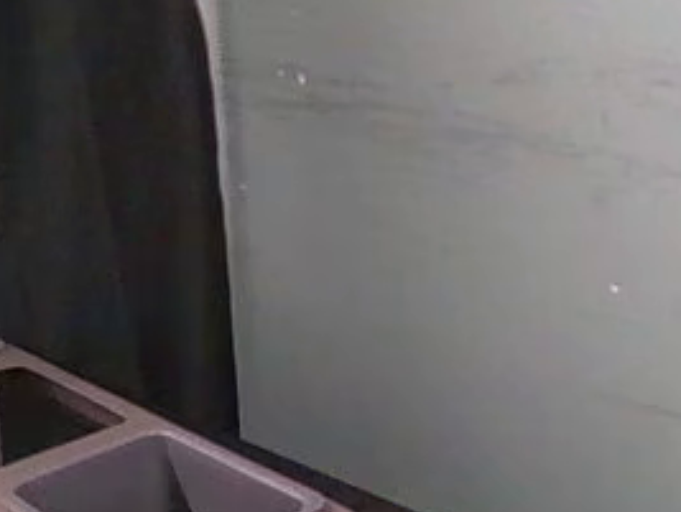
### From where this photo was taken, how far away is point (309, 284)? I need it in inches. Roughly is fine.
39 in

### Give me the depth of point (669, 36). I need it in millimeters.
688 mm

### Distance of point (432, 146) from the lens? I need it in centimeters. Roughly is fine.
85 cm

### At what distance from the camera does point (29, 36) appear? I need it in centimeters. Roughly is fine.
92 cm

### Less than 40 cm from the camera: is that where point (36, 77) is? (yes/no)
no

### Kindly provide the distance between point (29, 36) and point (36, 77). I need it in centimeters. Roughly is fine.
4 cm

